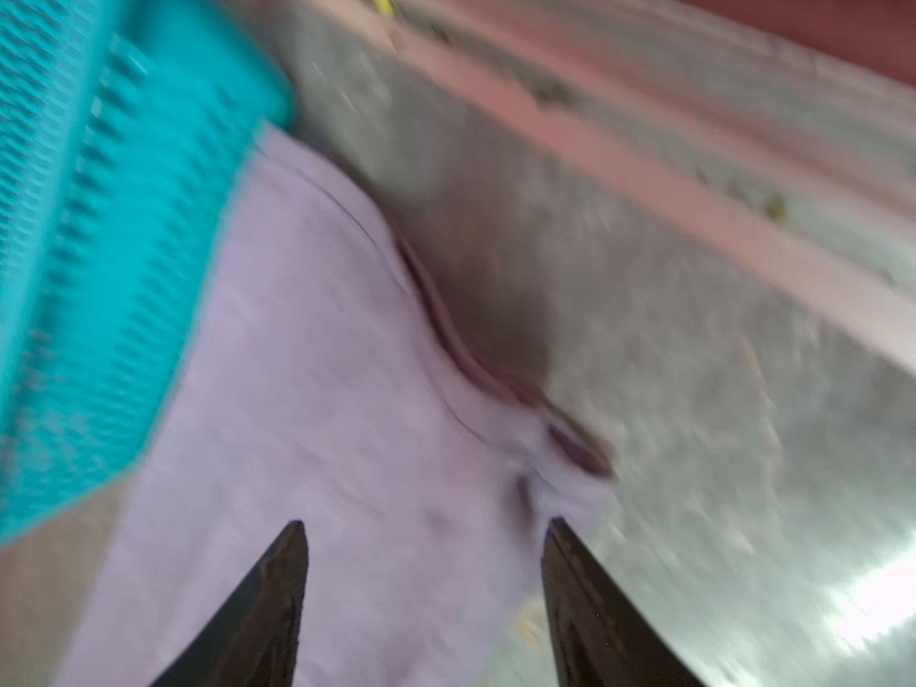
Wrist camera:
Would the teal perforated basket at (x=79, y=97) have to move rightward in the picture to reach its centre? Return JSON.
Answer: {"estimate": "yes"}
Which side of the image, left or right, is farther from the teal perforated basket at (x=79, y=97)? Return JSON.
Answer: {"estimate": "right"}
